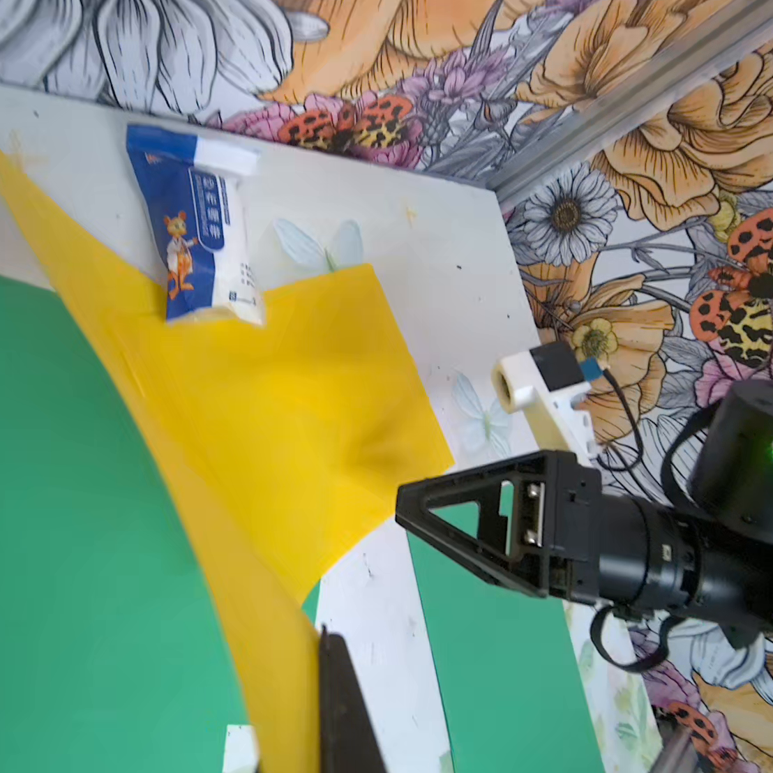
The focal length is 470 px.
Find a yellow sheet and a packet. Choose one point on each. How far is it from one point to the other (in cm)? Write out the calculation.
Yellow sheet: at (286, 423), depth ≈ 37.4 cm
Packet: at (188, 167), depth ≈ 34.0 cm
Offset in the image plane ≈ 18.7 cm
Depth offset = 37.4 - 34.0 = 3.4 cm
Distance = √(offset in the image plane² + depth offset²) = √(18.7² + 3.4²) = 19.0 cm
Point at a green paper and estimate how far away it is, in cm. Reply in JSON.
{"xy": [509, 679], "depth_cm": 45.0}
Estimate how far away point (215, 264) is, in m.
0.331
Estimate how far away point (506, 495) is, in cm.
25.7
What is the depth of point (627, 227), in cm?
59.1
